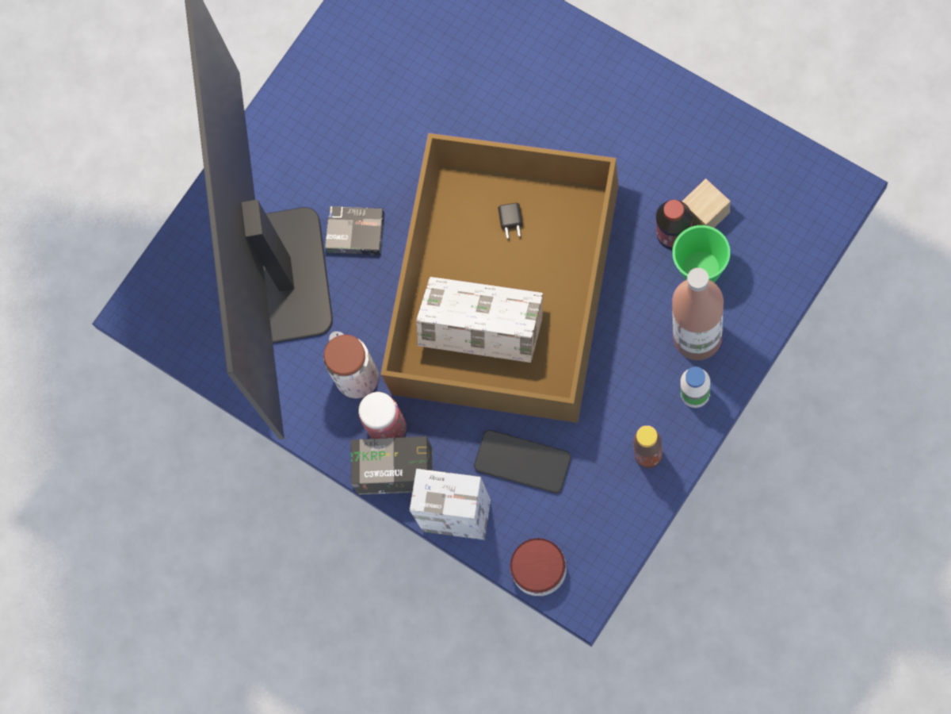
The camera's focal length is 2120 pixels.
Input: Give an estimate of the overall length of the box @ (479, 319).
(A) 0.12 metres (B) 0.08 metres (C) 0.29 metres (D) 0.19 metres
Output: D
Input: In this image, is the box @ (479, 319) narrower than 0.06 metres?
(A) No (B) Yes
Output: A
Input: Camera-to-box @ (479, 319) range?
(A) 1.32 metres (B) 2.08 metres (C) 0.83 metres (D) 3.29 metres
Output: D
